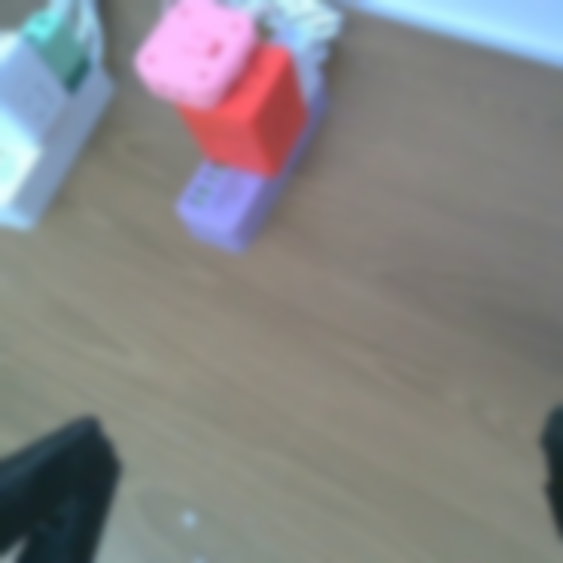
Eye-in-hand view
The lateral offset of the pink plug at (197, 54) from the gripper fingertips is seventy-five millimetres left.
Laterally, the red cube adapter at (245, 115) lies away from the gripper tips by forty-eight millimetres left.
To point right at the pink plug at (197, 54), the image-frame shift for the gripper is up.
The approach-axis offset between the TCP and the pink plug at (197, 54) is two hundred twenty-four millimetres.
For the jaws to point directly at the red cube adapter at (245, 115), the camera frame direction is up.
